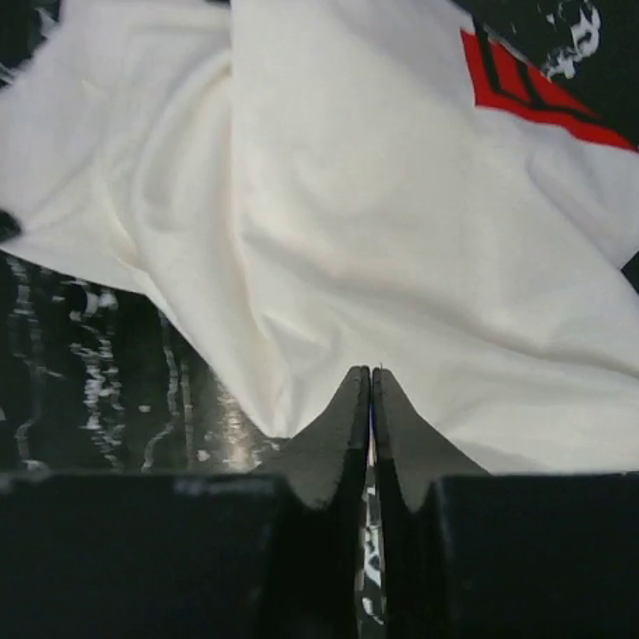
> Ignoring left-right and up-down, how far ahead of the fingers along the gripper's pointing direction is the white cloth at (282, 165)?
About 15.4 cm, forward only.
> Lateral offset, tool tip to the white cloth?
Just about 4.4 cm left.
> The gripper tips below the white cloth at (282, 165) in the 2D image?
Yes.
